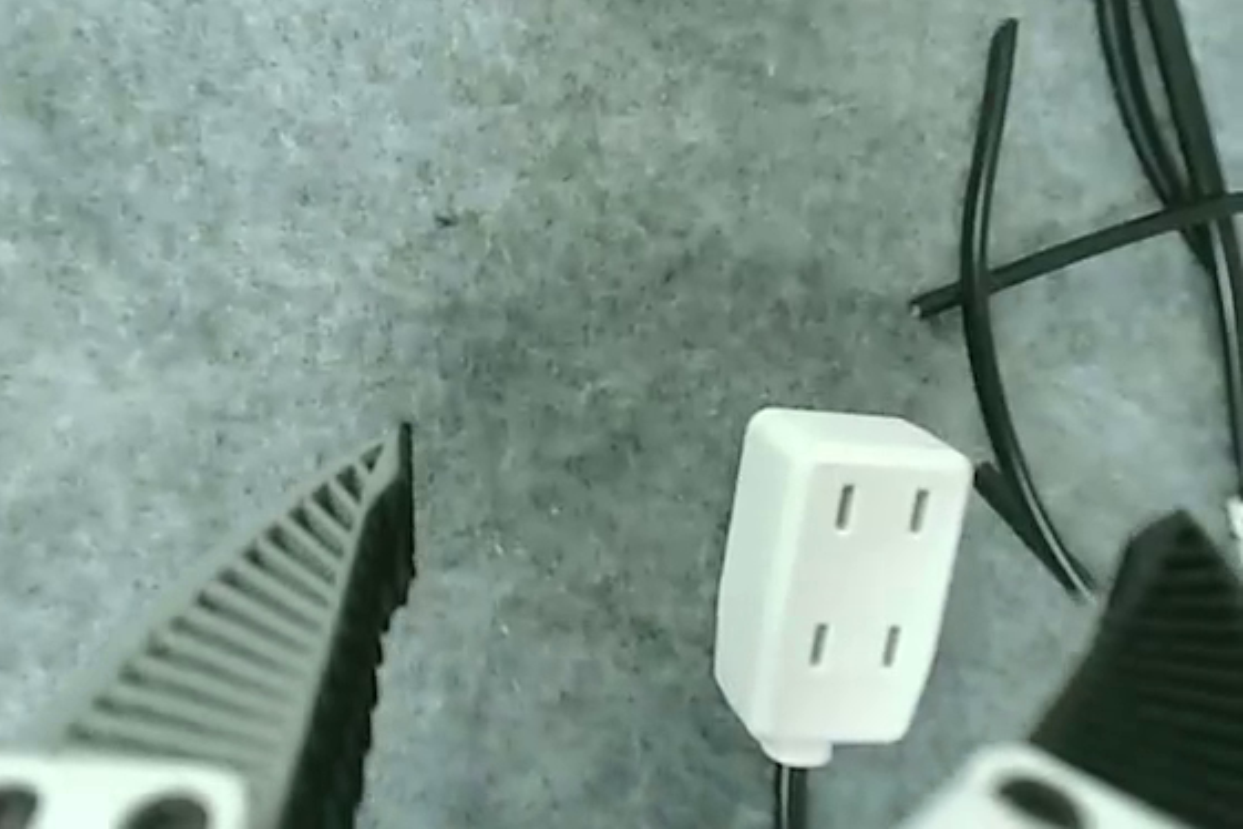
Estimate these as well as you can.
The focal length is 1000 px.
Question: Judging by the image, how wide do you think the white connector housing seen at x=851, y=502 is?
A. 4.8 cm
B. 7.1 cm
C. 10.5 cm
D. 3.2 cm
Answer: D. 3.2 cm

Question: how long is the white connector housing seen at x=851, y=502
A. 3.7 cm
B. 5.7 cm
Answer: B. 5.7 cm

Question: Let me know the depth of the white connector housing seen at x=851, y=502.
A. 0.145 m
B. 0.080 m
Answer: A. 0.145 m

